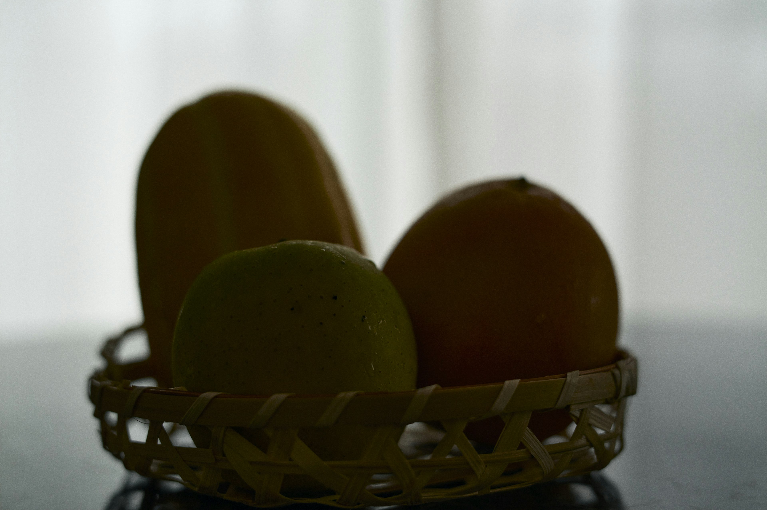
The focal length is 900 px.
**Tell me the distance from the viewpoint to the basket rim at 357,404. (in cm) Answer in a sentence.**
The distance from the camera to the basket rim at 357,404 is 27.3 centimetres.

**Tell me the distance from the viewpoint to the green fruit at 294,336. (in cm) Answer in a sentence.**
The distance from the camera to the green fruit at 294,336 is 29.8 centimetres.

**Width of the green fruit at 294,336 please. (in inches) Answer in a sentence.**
Measured across, the green fruit at 294,336 comes to 3.2 inches.

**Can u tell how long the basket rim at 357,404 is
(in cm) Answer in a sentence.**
The estimated length of the basket rim at 357,404 is 17.4 centimetres.

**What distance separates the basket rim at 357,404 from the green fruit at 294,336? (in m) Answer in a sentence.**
Measured in 3D, the distance from the basket rim at 357,404 to the green fruit at 294,336 is 0.038 metres.

